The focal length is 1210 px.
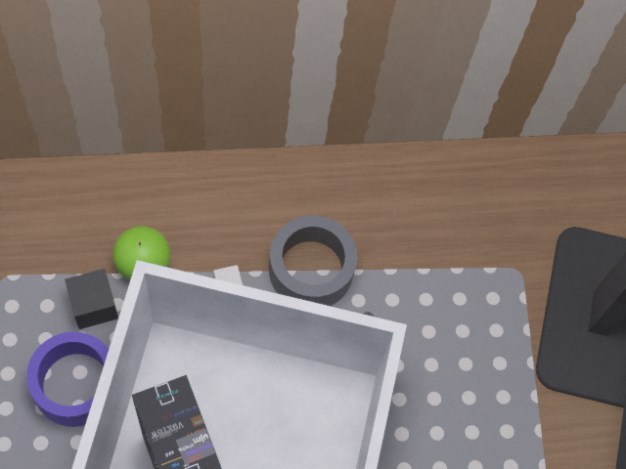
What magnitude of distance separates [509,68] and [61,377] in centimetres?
78.0

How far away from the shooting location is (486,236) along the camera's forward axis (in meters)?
1.54

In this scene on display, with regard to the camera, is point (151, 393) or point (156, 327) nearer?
point (151, 393)

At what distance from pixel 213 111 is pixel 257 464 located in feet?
1.99

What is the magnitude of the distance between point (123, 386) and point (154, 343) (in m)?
0.11

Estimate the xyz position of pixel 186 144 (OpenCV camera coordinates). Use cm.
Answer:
(-19.8, -14.1, 188.5)

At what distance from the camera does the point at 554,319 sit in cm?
148.9

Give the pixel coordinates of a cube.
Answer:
(91, 299)

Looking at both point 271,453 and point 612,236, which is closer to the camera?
point 271,453

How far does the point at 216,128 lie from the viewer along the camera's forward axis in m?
1.85

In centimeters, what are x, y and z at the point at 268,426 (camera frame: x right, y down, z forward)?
(-5.2, 22.5, 141.8)

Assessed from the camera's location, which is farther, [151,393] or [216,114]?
[216,114]

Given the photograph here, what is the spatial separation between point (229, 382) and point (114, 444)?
0.498 ft

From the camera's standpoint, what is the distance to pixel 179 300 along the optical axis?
136.2 centimetres

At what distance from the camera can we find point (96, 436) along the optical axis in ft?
4.08

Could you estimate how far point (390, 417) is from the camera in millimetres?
1435

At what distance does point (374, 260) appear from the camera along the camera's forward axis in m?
1.51

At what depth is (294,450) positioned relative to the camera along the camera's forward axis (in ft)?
4.62
